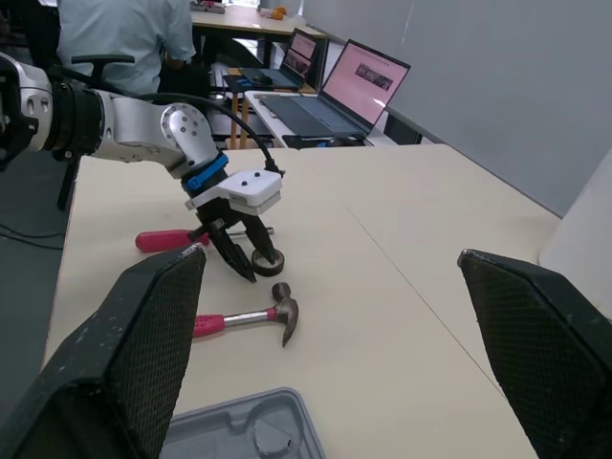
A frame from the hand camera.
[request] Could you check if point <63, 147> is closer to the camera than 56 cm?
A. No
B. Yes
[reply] B
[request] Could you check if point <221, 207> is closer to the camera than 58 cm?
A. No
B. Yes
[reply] B
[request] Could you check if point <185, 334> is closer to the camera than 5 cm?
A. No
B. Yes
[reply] A
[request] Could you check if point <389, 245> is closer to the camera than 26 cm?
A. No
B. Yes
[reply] A
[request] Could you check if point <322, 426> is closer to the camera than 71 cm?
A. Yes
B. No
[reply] A
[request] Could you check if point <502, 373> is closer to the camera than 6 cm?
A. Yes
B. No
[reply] B
